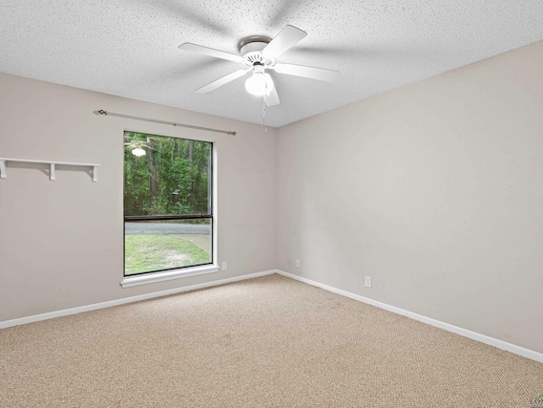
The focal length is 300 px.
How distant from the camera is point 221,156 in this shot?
167 inches

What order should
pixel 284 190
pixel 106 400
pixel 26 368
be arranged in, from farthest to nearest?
1. pixel 284 190
2. pixel 26 368
3. pixel 106 400

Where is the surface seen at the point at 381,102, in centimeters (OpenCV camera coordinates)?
(120, -111, 335)

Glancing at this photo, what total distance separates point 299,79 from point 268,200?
2.17 meters

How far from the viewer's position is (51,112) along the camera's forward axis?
300cm

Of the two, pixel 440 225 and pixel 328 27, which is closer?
pixel 328 27

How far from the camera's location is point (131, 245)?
3.66 m

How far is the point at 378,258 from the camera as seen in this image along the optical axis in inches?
134

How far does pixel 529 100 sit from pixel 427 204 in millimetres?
1112

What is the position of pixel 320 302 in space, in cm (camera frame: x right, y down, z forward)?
(56, 114, 353)

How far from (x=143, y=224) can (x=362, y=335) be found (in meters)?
2.76

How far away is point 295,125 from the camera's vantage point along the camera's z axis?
14.7 feet

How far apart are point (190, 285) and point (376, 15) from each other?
3512 millimetres

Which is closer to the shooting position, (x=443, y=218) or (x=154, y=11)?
(x=154, y=11)

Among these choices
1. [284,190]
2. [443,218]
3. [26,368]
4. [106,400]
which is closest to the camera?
[106,400]

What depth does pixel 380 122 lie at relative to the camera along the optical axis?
3363mm

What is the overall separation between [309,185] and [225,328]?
2235 mm

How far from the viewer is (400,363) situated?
224cm

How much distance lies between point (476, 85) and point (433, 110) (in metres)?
0.38

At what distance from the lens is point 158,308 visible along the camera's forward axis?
3.32 metres

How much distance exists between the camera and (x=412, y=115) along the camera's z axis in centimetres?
307

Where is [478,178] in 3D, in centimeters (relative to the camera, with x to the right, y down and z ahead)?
(176, -22, 260)

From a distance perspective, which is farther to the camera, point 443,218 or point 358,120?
point 358,120
